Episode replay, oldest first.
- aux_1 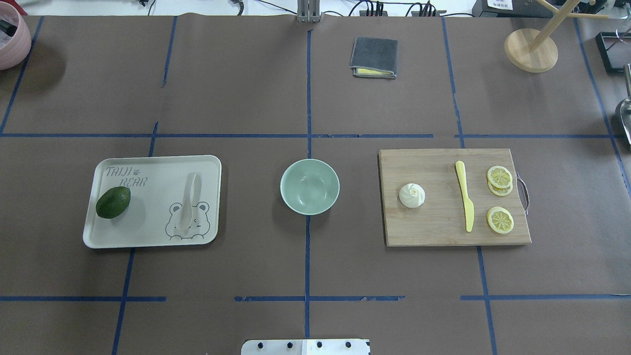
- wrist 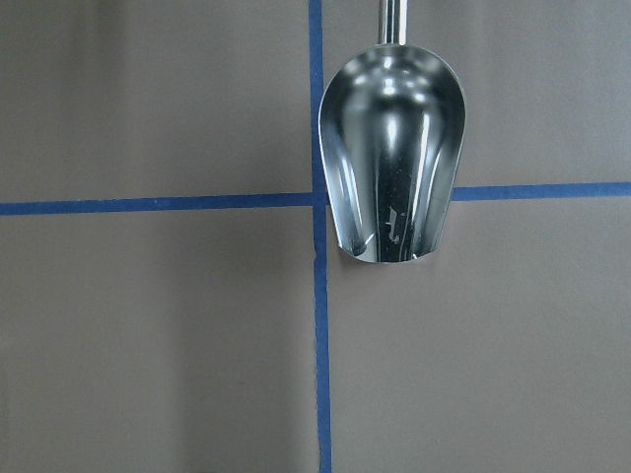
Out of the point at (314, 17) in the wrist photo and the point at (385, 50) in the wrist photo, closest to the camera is the point at (385, 50) in the wrist photo.
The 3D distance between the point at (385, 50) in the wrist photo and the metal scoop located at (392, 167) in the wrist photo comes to 75 millimeters.
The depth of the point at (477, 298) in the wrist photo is 337 millimeters.
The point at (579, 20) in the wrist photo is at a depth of 333 millimeters.
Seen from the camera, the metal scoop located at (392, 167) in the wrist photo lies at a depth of 310 millimeters.
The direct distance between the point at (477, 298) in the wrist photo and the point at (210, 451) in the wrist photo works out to 233 millimeters.
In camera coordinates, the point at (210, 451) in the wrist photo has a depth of 349 millimeters.
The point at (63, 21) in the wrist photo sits 359 millimeters from the camera.
